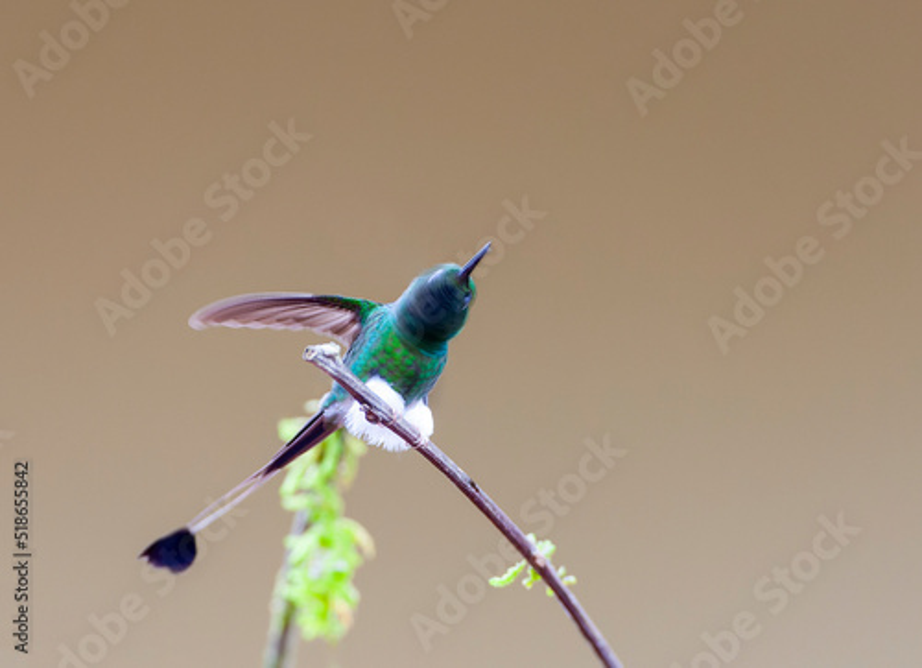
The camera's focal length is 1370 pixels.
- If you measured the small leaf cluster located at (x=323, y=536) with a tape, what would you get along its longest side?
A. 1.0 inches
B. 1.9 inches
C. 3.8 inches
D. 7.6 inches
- B
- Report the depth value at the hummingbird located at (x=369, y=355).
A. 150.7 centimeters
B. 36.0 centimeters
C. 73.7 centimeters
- B
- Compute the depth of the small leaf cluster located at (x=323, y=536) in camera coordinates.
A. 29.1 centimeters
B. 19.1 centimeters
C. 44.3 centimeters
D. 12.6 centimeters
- A
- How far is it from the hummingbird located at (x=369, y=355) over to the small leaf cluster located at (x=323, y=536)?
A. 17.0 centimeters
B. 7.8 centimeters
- B
